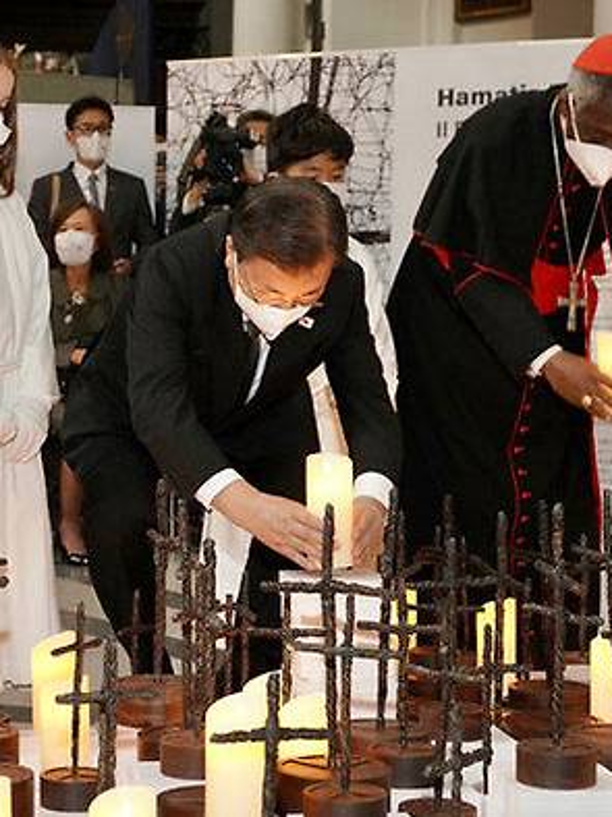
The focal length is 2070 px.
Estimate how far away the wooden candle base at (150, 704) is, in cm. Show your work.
Edge pixels: (116, 703), (185, 703)
Physical size ≈ 10.9 cm
Size in pixels = 185 − 116 = 69 px
Distance = focal length × physical size ÷ size in pixels = 2070 × 10.9 ÷ 69 = 327.0 cm
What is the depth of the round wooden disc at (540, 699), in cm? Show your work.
Edge pixels: (508, 692), (588, 698)
Physical size ≈ 13.3 cm
Size in pixels = √((588 − 508)² + (698 − 692)²) = 80 px
Distance = focal length × physical size ÷ size in pixels = 2070 × 13.3 ÷ 80 = 344.1 cm
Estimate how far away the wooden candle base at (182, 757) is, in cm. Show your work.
Edge pixels: (181, 728), (181, 779)
Physical size ≈ 7.3 cm
Size in pixels = 779 − 728 = 51 px
Distance = focal length × physical size ÷ size in pixels = 2070 × 7.3 ÷ 51 = 296.3 cm
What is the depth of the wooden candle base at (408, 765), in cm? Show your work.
Edge pixels: (371, 755), (436, 755)
Physical size ≈ 9.1 cm
Size in pixels = 436 − 371 = 65 px
Distance = focal length × physical size ÷ size in pixels = 2070 × 9.1 ÷ 65 = 289.8 cm
